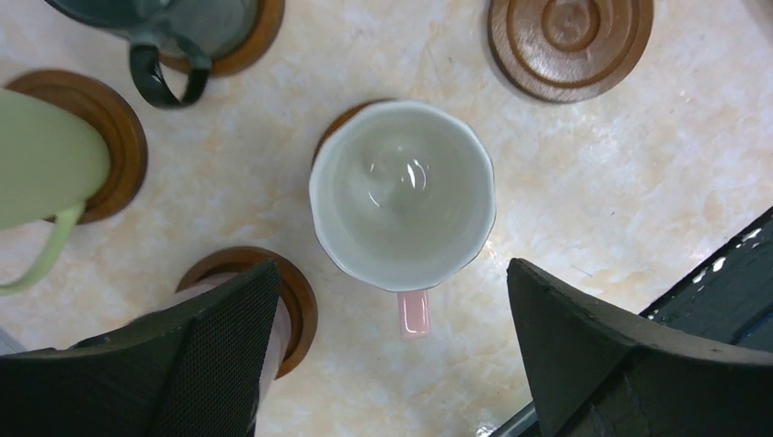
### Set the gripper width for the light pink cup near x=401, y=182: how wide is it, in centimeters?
Looks like 8.1 centimeters.

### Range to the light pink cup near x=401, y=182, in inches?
It's about 11.1 inches away.

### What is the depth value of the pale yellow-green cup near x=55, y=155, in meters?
About 0.216 meters.

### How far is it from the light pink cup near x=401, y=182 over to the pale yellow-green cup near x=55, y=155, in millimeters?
Approximately 205 millimeters.

